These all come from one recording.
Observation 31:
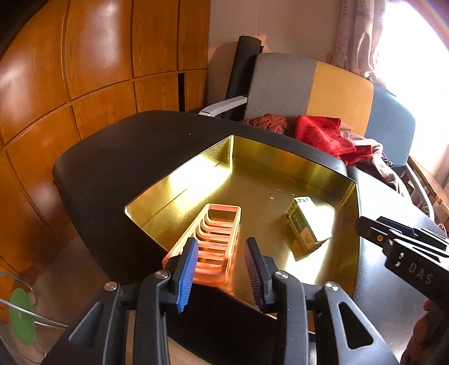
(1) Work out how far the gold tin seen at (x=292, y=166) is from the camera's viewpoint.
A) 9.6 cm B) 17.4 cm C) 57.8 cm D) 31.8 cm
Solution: D
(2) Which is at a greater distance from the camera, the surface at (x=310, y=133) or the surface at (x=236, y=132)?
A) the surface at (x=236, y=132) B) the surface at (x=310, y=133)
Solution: B
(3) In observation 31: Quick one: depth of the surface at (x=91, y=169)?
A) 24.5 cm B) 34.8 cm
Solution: B
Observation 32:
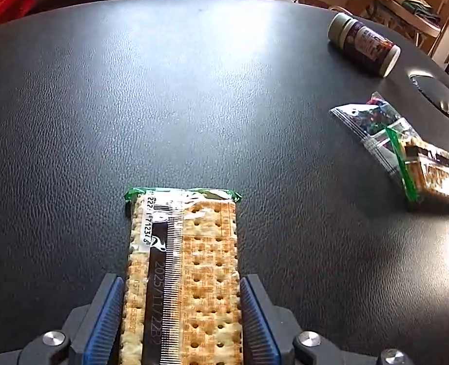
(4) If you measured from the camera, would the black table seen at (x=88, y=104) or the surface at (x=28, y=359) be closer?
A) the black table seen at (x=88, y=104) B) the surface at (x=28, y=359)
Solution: B
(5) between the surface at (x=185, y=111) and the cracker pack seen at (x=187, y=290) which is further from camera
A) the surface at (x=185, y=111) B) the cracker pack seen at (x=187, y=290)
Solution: A
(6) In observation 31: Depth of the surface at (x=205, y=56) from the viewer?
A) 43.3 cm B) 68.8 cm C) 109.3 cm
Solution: C
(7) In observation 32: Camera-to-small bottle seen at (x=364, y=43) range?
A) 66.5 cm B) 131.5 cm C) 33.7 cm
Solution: C
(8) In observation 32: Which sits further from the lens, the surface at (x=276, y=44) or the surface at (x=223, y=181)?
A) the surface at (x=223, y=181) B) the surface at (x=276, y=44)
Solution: B
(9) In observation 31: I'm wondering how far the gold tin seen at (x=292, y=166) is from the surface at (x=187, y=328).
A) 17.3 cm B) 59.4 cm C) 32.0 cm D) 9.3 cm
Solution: C
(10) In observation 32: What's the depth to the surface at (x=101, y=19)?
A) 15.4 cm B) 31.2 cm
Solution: B
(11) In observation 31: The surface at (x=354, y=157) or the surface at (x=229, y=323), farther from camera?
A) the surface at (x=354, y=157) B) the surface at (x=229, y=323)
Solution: A
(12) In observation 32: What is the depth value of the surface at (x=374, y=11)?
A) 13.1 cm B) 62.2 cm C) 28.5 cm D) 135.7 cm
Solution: D
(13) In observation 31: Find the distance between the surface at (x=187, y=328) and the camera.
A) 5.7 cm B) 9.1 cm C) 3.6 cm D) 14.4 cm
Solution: D
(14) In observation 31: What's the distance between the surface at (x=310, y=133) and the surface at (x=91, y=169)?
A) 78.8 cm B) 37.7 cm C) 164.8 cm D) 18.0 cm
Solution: A
